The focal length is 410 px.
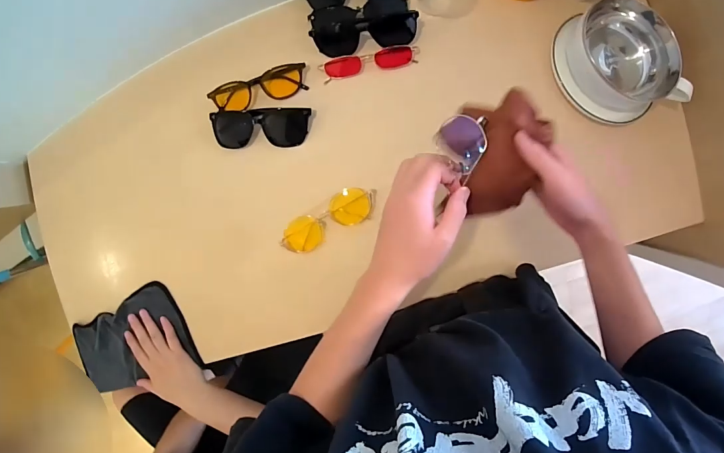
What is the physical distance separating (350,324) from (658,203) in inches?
19.03

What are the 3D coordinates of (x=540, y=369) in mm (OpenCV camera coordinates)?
(125, 99, 256)

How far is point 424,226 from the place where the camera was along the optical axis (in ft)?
1.16

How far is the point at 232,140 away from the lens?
0.57 meters

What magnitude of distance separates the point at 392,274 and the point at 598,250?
0.19m

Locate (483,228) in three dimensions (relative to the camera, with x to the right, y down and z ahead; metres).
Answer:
(0.169, 0.001, 0.552)

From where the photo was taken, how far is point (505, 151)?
342mm

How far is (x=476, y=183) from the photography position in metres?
0.37

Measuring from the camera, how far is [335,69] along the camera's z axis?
535mm

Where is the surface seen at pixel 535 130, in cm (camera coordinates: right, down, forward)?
(14.8, -8.8, 32.8)

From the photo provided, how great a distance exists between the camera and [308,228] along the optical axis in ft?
1.85

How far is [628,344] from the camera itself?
309 millimetres

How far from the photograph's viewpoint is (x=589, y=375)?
236mm

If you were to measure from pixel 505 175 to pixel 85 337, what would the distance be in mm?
718

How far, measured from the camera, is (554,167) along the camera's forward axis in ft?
1.08

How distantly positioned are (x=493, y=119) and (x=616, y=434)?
0.887ft
